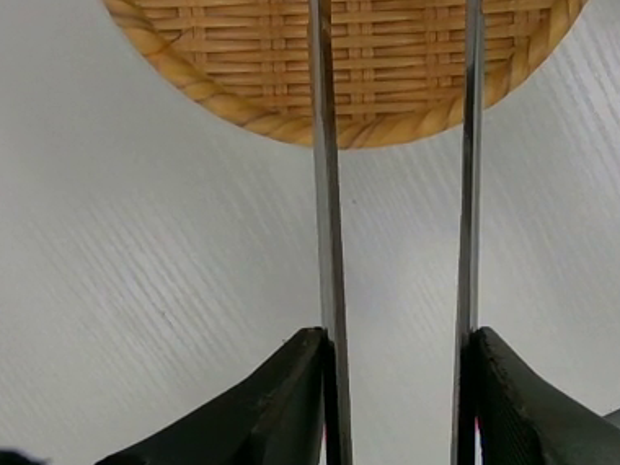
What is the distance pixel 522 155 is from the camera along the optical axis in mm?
236

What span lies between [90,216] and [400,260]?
0.122 metres

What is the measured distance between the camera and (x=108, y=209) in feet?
0.851

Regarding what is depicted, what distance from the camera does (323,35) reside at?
222 mm

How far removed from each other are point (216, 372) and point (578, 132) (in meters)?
0.174

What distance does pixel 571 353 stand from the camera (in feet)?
0.827

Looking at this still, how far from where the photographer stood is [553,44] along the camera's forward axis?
20.6cm

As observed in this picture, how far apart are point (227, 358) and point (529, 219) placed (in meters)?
0.135

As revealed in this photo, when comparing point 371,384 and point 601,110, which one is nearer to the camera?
point 601,110

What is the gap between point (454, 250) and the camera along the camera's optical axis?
24.8 centimetres

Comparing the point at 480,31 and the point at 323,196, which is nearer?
the point at 480,31

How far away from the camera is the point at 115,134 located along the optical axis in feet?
0.828

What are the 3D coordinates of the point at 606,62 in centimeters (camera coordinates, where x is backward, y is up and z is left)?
(-22.5, 6.3, -10.9)

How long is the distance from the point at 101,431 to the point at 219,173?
12.6 cm

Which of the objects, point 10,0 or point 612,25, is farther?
point 10,0

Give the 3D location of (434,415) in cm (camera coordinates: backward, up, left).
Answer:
(-26.5, -7.8, -5.3)

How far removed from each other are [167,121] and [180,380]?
0.350ft

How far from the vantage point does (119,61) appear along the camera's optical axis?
24.6 centimetres

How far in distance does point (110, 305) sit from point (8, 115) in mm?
81

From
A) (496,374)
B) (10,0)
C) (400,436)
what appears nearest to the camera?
(496,374)

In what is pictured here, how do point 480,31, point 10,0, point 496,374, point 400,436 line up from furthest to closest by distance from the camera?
point 400,436 → point 10,0 → point 480,31 → point 496,374

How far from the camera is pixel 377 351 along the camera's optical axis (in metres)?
0.261

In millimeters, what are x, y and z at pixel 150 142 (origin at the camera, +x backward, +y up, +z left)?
(-251, 34, 59)
